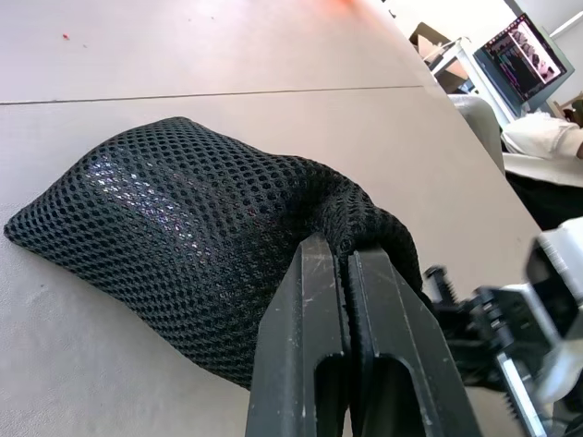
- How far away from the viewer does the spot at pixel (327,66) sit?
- approximately 40.9 centimetres
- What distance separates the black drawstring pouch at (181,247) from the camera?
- approximately 12.0 centimetres
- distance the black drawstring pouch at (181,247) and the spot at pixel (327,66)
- approximately 35.0 centimetres
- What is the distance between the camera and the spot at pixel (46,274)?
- approximately 15.4 centimetres
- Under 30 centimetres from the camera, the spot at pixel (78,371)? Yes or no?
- yes
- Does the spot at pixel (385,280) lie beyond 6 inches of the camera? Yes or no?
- no
